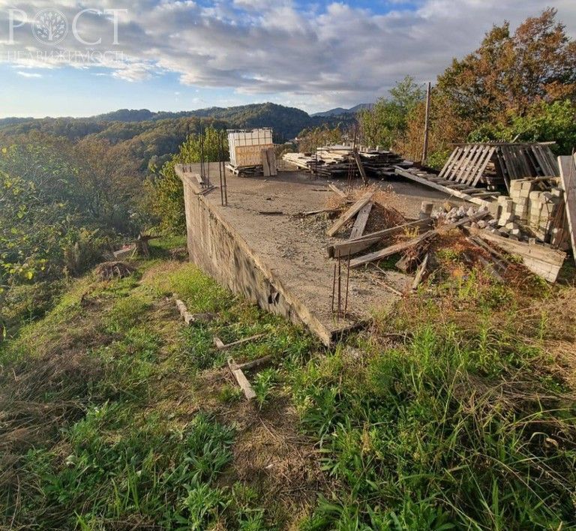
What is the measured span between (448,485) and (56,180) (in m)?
27.2

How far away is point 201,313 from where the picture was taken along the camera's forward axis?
6.01 m

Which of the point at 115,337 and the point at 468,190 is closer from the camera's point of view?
the point at 115,337

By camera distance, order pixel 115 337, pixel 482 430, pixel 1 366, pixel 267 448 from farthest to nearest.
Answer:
pixel 115 337 → pixel 1 366 → pixel 267 448 → pixel 482 430

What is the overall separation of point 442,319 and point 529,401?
0.91 m

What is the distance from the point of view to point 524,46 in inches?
686

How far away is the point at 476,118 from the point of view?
62.1 ft

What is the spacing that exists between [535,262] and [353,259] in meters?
2.23

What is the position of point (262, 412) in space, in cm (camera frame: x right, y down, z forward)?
(-23, 133, 319)

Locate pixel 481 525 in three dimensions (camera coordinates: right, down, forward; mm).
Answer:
(1115, 1500, 2029)

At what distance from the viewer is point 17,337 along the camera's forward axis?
9281 mm

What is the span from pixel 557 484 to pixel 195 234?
1126cm

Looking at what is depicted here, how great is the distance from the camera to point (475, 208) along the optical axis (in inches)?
261

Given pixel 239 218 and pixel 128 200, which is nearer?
pixel 239 218

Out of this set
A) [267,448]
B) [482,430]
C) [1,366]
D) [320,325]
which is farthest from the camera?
[1,366]

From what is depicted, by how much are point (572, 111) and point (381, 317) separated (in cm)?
1579

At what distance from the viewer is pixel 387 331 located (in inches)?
132

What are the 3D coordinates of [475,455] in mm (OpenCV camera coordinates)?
(1207, 1221, 2258)

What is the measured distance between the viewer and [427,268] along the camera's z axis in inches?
180

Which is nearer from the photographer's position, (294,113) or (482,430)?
(482,430)

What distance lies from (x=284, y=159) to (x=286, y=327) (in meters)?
11.3

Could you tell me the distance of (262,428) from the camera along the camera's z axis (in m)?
3.00

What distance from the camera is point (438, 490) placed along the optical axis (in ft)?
7.09
